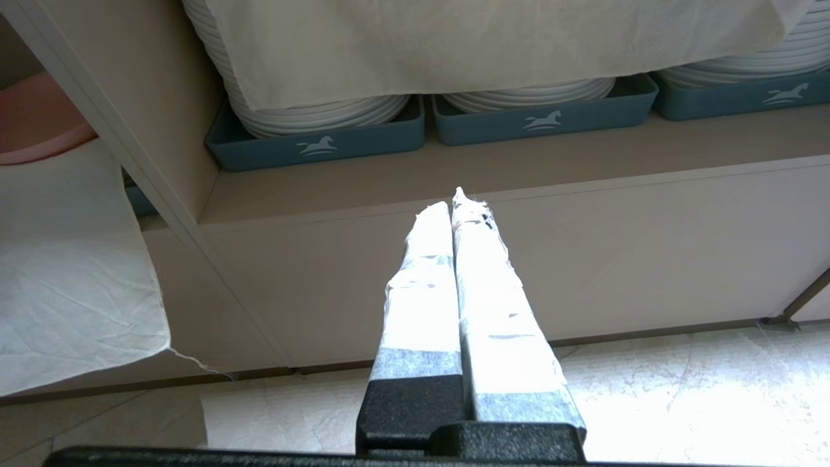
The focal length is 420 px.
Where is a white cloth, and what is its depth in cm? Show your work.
Position in the image: (318, 50)
Opposite edges: (229, 55), (727, 55)
Apparent size = 727 - 229 = 498 px
Actual size ≈ 48.5 cm
Distance from the camera = focal length * actual size / apparent size = 420 * 48.5 / 498 = 40.9 cm
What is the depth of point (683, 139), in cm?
44.0
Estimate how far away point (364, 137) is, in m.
0.467
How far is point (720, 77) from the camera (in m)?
0.432
